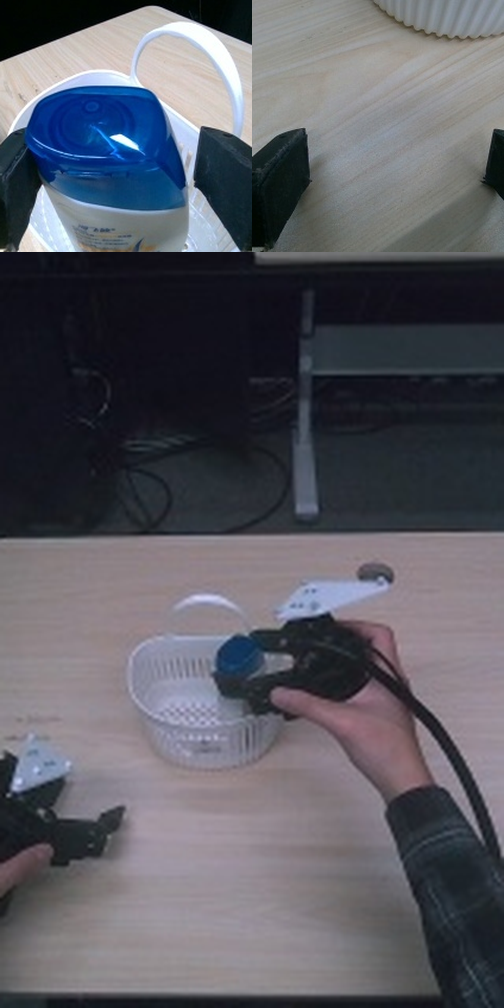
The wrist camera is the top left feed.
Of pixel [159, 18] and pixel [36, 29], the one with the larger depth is pixel [36, 29].
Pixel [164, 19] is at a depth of 48.2 cm.
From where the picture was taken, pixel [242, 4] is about 114.5 cm away.
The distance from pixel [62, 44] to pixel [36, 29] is 43.3 cm.
